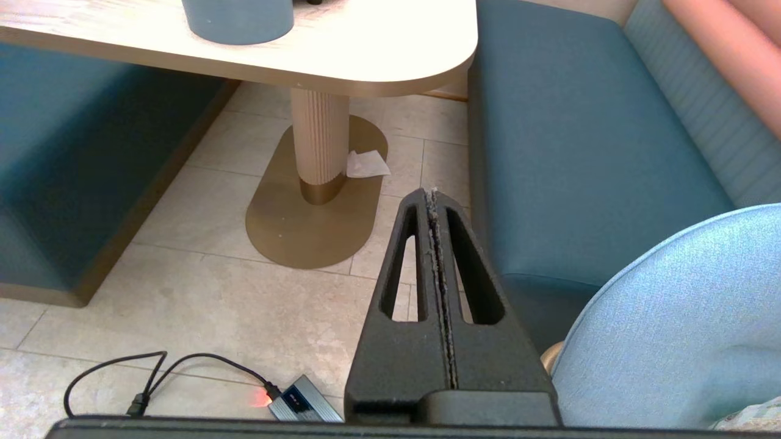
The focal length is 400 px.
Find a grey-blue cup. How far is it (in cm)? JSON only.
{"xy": [229, 22], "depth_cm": 41.0}
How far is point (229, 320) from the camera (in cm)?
96.9
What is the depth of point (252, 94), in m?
1.560
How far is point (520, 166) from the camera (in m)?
0.798
